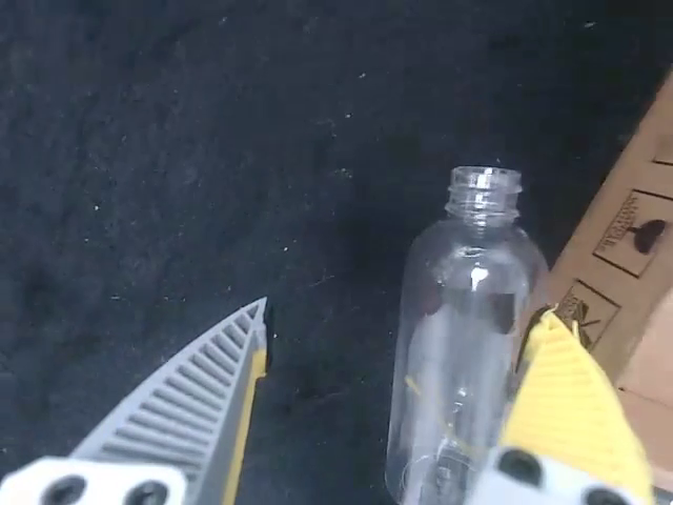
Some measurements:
### What's the range from the camera to the spot at (179, 21)?
[1] 14 centimeters
[2] 7 centimeters
[1]

### Estimate how far from the lens the spot at (16, 421) is.
[1] 17 centimeters
[2] 35 centimeters
[1]

### For this image, determine the depth of the spot at (225, 306).
[1] 16 centimeters
[2] 33 centimeters
[3] 4 centimeters
[4] 8 centimeters
[1]

### What's the distance from my viewpoint to the spot at (407, 249)?
[1] 33 centimeters
[2] 4 centimeters
[3] 8 centimeters
[4] 16 centimeters
[4]

### Which of these two is further from the camera: the spot at (241, 71), the spot at (381, 437)?
[1] the spot at (241, 71)
[2] the spot at (381, 437)
[2]

### Is the spot at (73, 435) out past 30 centimeters from the camera?
[1] Yes
[2] No
[2]

### Between the spot at (241, 71) and the spot at (407, 249), what's the distance?
[1] 3 centimeters
[2] 5 centimeters
[3] 8 centimeters
[3]

